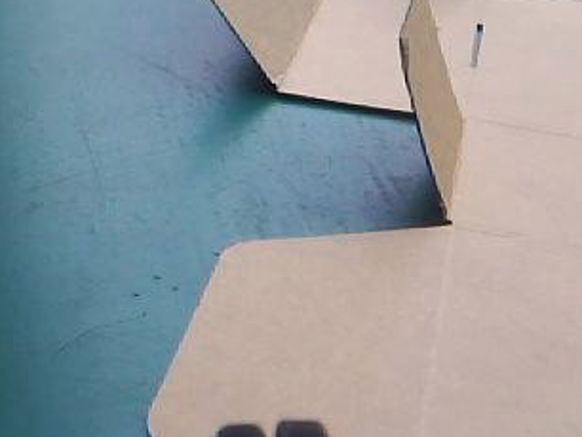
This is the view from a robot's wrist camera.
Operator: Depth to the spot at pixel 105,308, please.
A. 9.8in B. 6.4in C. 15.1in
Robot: C
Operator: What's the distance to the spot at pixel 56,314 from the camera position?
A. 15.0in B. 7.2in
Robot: A
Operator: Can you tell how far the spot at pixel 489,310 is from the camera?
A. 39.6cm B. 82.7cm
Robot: A
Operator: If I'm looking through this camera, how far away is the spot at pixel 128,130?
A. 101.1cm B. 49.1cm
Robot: B
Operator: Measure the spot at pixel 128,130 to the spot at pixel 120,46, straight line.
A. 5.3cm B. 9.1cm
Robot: B
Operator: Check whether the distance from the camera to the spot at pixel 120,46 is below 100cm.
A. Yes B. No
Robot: A
